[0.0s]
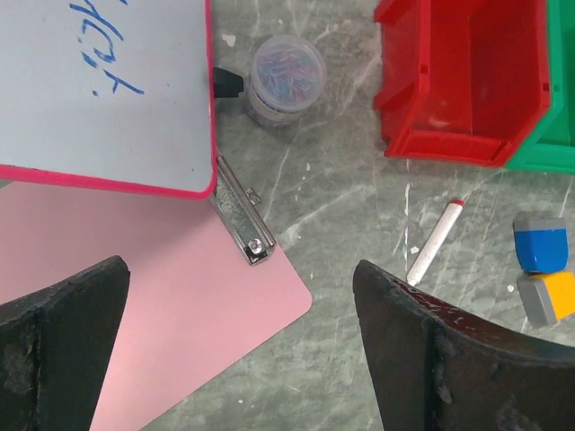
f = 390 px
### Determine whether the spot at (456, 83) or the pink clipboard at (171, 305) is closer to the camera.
pink clipboard at (171, 305)

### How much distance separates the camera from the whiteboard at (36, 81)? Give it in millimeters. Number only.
169

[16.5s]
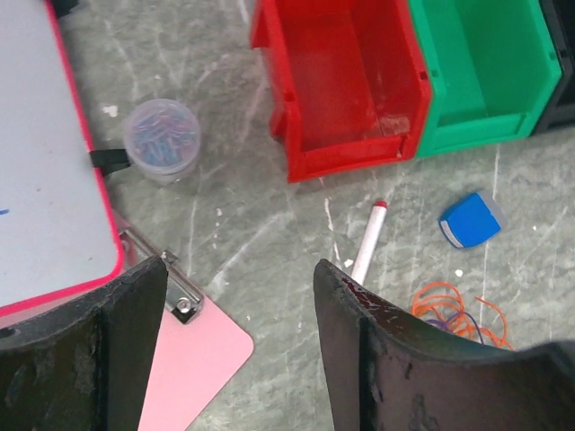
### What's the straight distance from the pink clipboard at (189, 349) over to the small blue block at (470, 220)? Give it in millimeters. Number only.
283

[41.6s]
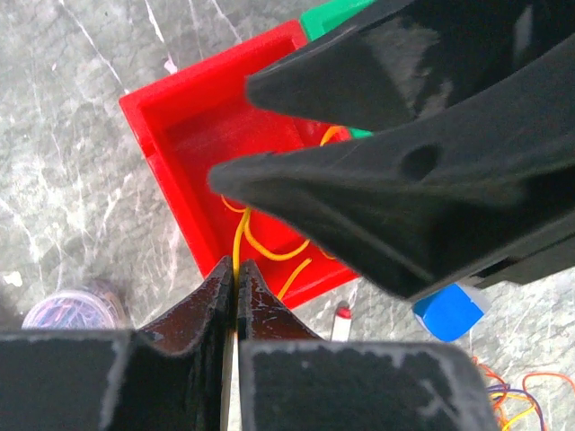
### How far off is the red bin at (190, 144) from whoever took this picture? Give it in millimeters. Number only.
302

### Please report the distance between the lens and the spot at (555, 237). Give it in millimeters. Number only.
77

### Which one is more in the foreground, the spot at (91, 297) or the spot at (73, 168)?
spot at (91, 297)

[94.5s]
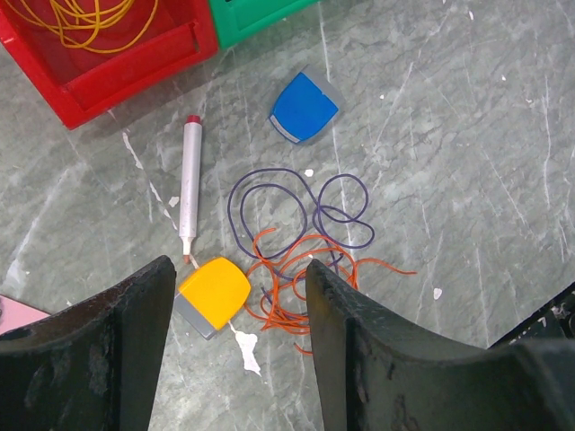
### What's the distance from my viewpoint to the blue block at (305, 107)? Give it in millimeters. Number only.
305

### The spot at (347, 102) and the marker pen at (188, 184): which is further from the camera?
spot at (347, 102)

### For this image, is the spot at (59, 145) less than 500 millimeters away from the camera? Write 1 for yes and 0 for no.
1

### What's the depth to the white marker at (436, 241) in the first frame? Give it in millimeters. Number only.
377

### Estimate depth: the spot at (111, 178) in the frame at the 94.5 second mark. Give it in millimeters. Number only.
279

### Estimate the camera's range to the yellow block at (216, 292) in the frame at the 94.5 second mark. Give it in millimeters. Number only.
278

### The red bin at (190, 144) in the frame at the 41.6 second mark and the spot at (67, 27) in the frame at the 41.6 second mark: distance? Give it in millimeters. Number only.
130

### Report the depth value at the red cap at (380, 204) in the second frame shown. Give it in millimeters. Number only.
375

